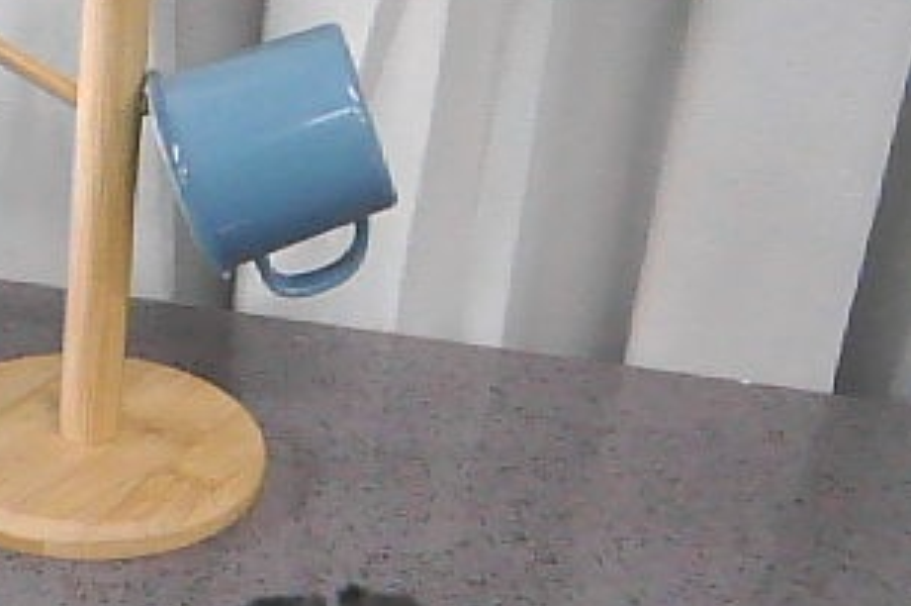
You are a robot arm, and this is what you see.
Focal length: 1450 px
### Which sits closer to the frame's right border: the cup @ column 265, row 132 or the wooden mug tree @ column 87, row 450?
the cup

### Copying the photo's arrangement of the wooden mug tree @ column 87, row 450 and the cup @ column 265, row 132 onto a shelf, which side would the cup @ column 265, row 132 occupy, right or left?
right

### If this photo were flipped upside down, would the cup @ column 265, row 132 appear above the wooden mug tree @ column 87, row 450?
no

